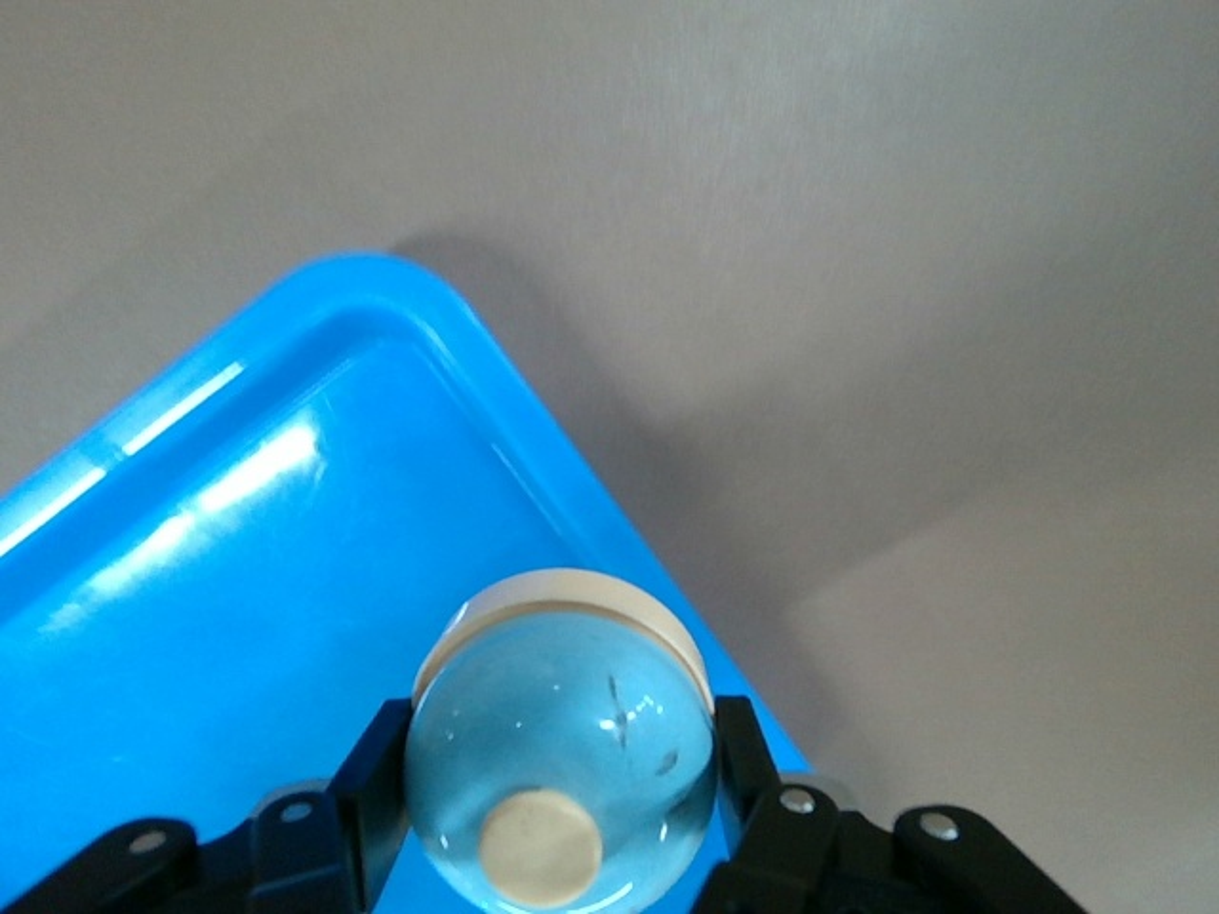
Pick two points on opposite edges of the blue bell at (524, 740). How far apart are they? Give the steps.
Physical size ~ 5.5 cm
Edge pixels: (406, 740), (713, 740)
Size in the image = 713 - 406 = 307 px
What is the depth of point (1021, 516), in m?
0.237
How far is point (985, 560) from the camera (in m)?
0.241
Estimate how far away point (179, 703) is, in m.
0.243
